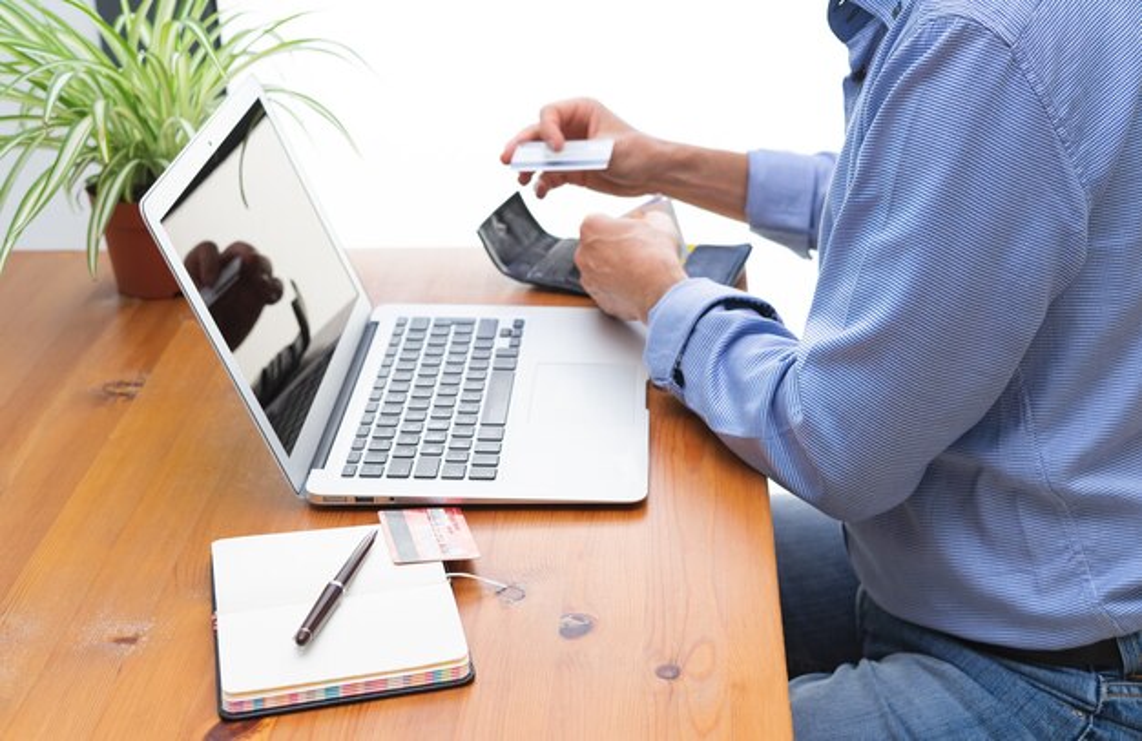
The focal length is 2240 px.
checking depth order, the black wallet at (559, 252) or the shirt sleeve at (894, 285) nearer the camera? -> the shirt sleeve
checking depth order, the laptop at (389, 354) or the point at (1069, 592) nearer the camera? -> the point at (1069, 592)
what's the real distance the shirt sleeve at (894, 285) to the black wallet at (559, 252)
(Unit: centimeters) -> approximately 50 centimeters
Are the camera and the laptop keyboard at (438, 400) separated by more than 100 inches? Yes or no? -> no
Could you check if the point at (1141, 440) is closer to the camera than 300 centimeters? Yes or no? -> yes
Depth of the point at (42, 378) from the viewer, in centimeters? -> approximately 167 centimeters
